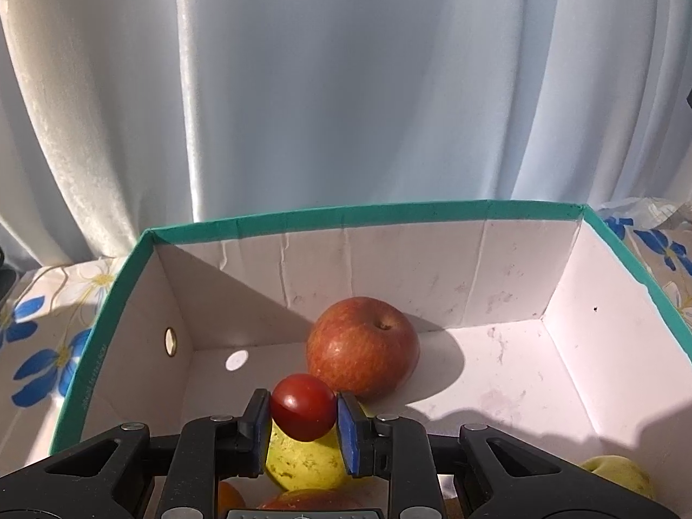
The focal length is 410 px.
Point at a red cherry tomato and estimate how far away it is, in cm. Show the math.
Pixel: (301, 402)
Endpoints: (281, 429), (325, 384)
Apparent size = sqrt((325 - 281)^2 + (429 - 384)^2) = 63 px
Physical size ≈ 2.1 cm
Distance = focal length * physical size / apparent size = 410 * 2.1 / 63 = 13.7 cm
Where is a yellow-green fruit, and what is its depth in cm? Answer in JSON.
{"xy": [617, 468], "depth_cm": 14.1}
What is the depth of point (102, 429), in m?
0.156
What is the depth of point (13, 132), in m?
0.306
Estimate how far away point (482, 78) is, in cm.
30.3
